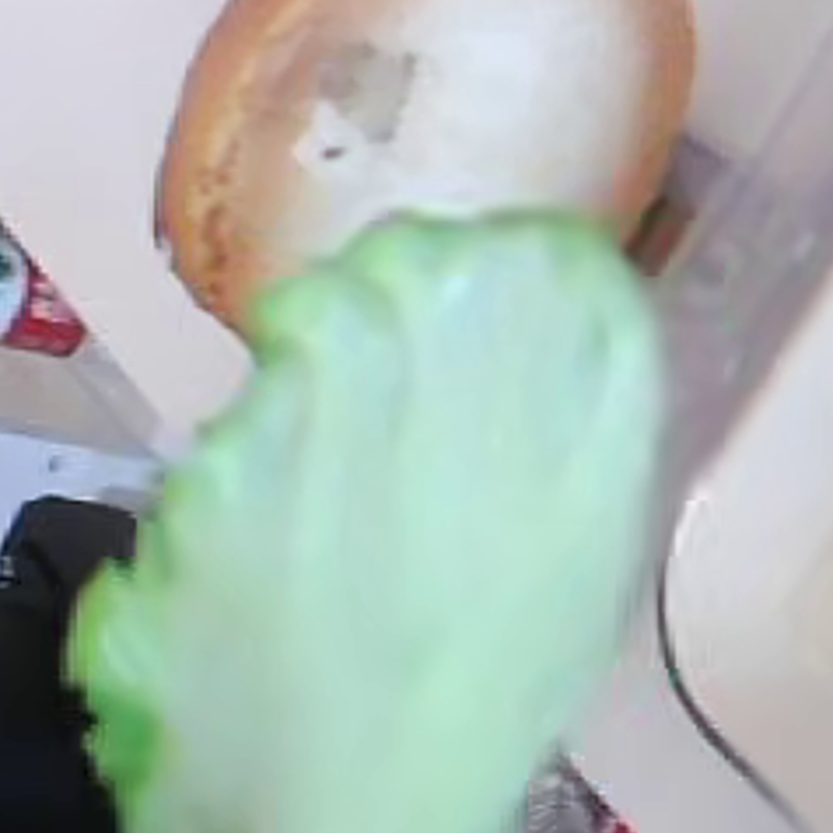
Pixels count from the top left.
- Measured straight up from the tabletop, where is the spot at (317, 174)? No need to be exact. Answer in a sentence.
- Its height is 8 centimetres.
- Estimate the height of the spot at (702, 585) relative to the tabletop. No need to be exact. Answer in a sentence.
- It's 2 centimetres up.
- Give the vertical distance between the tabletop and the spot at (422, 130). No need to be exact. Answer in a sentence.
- It's 7 centimetres up.
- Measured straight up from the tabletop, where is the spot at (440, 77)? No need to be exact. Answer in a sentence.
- Its height is 7 centimetres.
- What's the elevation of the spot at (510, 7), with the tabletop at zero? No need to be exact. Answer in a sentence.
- Its height is 6 centimetres.
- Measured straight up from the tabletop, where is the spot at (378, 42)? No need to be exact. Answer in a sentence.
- Its height is 8 centimetres.
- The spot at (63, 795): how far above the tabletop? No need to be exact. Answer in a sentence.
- Its height is 2 centimetres.
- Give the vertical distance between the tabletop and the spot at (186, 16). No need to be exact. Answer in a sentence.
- It's 0 centimetres up.
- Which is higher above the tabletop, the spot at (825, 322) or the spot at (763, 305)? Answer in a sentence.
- The spot at (825, 322) is higher.
